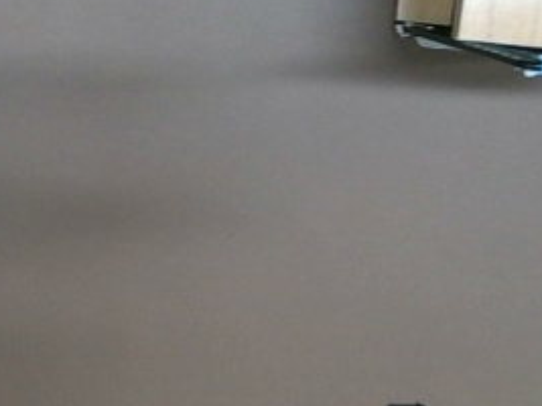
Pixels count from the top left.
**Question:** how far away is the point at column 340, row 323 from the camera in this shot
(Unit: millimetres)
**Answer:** Maybe 646 mm.

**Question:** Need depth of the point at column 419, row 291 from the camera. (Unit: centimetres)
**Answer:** Somewhere near 64.3 cm.

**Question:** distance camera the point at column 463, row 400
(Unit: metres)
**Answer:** Maybe 0.673 m.

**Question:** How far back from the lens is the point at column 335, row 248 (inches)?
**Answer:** Roughly 24.7 in from the viewpoint.

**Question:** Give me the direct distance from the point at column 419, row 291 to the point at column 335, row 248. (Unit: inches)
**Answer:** 3.0 in or so.

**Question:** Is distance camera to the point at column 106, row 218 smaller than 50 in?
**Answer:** yes

